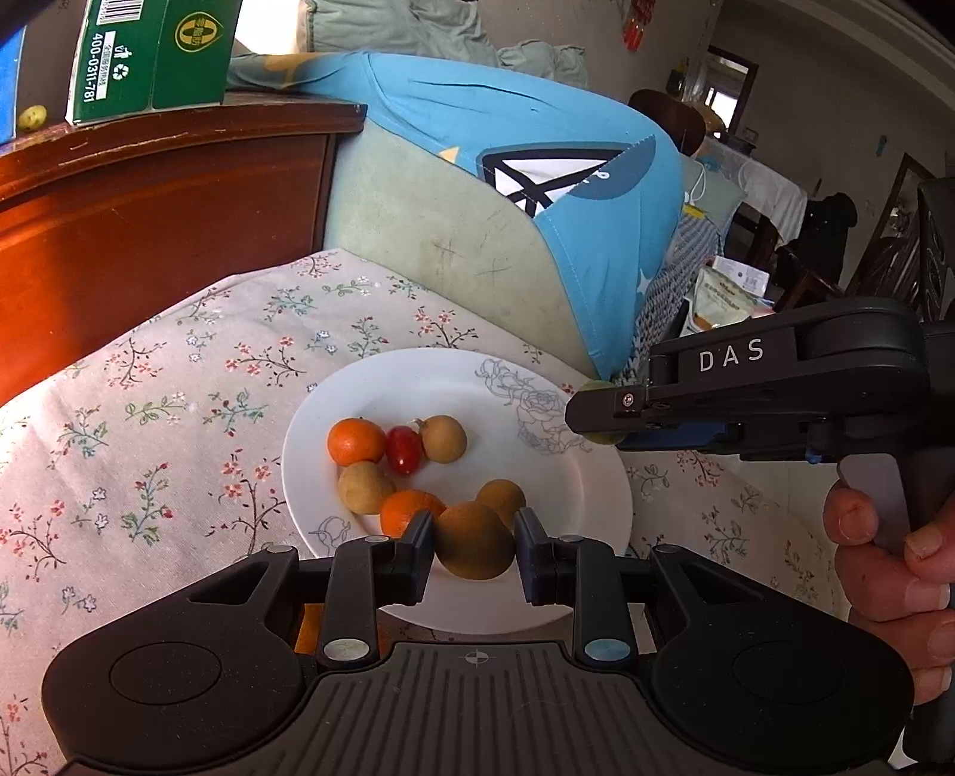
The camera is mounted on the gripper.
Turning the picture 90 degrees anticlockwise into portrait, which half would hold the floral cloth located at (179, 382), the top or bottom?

Bottom.

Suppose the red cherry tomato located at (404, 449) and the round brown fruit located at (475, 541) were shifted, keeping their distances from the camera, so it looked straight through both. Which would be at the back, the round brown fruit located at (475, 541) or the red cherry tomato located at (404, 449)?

The red cherry tomato.

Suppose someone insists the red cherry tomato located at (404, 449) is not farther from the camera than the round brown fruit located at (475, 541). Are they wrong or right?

Wrong.

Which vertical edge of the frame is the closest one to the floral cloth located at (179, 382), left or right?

Left.

